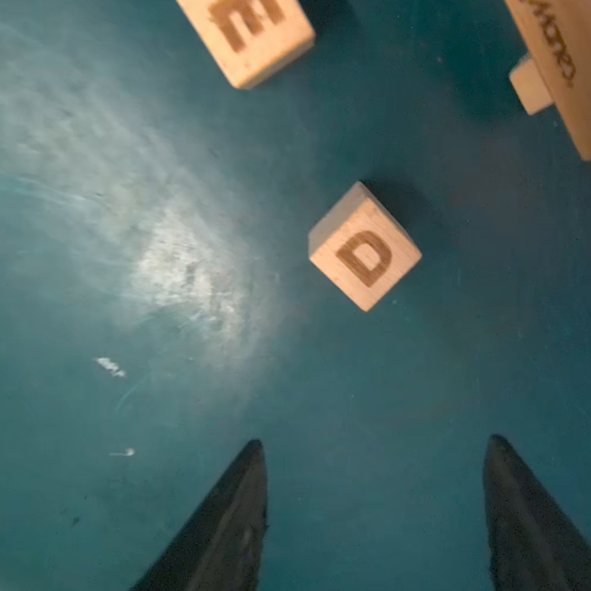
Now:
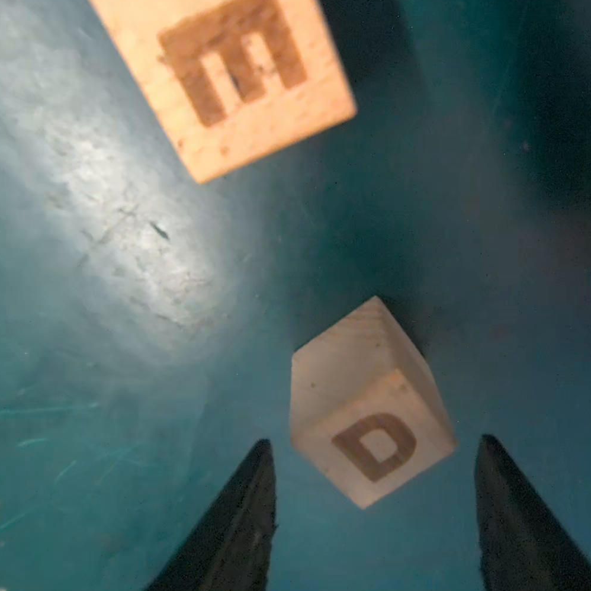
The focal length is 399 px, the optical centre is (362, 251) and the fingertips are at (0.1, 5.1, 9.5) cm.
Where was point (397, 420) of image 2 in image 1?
[375, 236]
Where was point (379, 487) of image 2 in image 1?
[373, 291]
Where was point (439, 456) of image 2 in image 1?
[410, 263]
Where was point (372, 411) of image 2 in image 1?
[357, 229]
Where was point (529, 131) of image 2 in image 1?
[439, 48]
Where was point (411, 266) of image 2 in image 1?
[379, 154]
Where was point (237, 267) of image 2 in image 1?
[264, 172]
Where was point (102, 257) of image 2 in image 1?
[178, 177]
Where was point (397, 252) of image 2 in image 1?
[369, 145]
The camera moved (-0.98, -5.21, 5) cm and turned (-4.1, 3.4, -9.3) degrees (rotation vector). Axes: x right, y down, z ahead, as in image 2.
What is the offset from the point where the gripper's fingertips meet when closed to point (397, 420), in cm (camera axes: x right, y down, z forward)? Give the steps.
In image 1: (375, 236)
Lens distortion: small
Without the rotation = (375, 236) rotated by (4.1, -3.4, 9.3) degrees = (356, 208)
Shift in y = 208 - 420 = -212 px
Pixels from centre = 208 - 251 = -43 px
Depth = (focal length * move down - pixels from centre * move ahead) / shift = (399 * (-5.21) - (-43) * 5) / (-212) = (-2078.79 - (-215)) / (-212) = -1863.79 / (-212) = 8.8 cm
Right of the camera ~ 0.8 cm
Down from the camera ~ 3.5 cm
From the fingertips = (right, down, depth) - fingertips = (0.8, 3.5, 8.8) - (0.1, 5.1, 9.5) = (0.7, -1.6, -0.7) cm
Would closing now pinch that exact spot? maybe
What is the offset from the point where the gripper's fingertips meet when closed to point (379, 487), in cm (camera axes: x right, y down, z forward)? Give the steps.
In image 1: (373, 291)
Lens distortion: small
Without the rotation = (373, 291) rotated by (4.1, -3.4, 9.3) degrees = (345, 262)
Shift in y = 262 - 487 = -225 px
Pixels from centre = 262 - 251 = 11 px
Depth = (focal length * move down - pixels from centre * move ahead) / shift = (399 * (-5.21) - 11 * 5) / (-225) = (-2078.79 - 55) / (-225) = -2133.79 / (-225) = 9.5 cm
Right of the camera ~ 0.4 cm
Down from the camera ~ 5.3 cm
From the fingertips = (right, down, depth) - fingertips = (0.4, 5.3, 9.5) - (0.1, 5.1, 9.5) = (0.3, 0.2, 0.0) cm
Would closing now pinch that exact spot? yes
